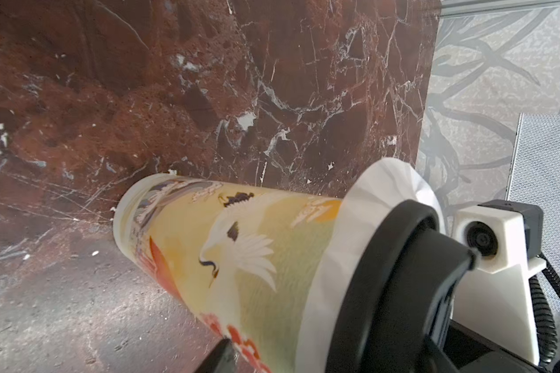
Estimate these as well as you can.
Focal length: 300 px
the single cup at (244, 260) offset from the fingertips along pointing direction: 0.017 m
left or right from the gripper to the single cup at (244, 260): left
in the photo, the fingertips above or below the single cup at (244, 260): below
